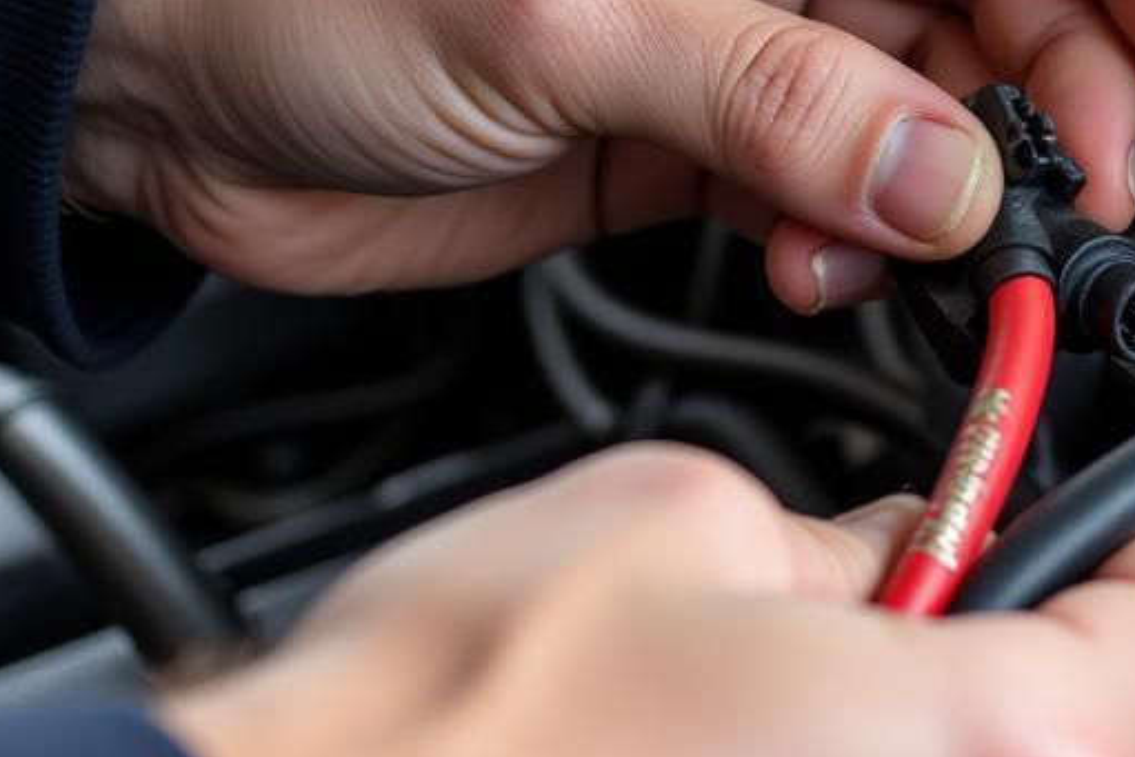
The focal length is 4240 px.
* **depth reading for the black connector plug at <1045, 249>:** 95 cm
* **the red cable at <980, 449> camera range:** 86 cm
